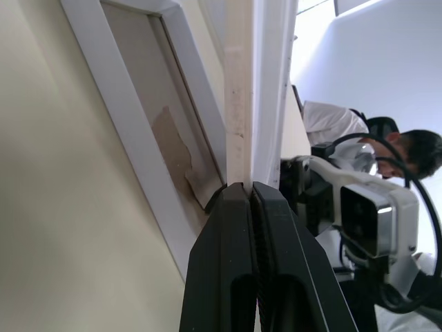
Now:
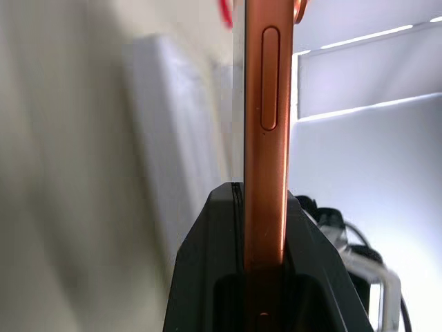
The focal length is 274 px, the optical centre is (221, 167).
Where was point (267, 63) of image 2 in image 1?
moved
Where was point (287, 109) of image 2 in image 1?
moved
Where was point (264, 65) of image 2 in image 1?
moved
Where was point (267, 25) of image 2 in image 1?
moved
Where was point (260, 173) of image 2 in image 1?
moved
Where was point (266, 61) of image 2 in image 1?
moved
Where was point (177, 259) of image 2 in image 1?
on the gripper
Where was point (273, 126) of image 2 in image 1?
moved
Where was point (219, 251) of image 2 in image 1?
on the gripper
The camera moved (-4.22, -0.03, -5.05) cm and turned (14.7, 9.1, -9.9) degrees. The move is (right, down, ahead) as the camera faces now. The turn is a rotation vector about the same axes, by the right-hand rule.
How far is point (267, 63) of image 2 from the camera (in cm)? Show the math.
Same point in image 1: it moved, so can't triangulate
Depth ≈ 5.8 cm
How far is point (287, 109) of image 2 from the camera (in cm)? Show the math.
Same point in image 1: it moved, so can't triangulate
Depth ≈ 5.9 cm
